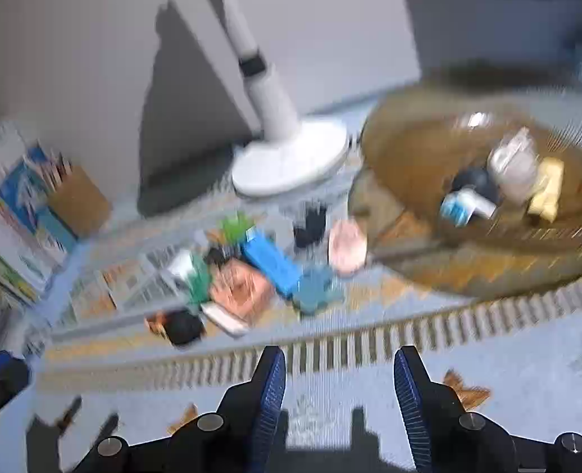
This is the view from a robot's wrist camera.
Operator: How far is pixel (298,425) to the patterned cloth at (530,375)? Use a full sentence.
Robot: As the crow flies, pixel (298,425) to the patterned cloth at (530,375) is 15.6 centimetres.
Operator: Looking at this photo, what's the depth of the patterned cloth at (530,375)? Use a full sentence.
Robot: From where the picture was taken, the patterned cloth at (530,375) is about 16.4 centimetres away.
Operator: I'd like the distance from the camera to pixel (581,273). Use a full sentence.
Robot: Seen from the camera, pixel (581,273) lies at a depth of 18.8 centimetres.
Operator: What's the depth to pixel (488,184)? Use a full sentence.
Robot: The camera sees pixel (488,184) at a depth of 24.5 centimetres.
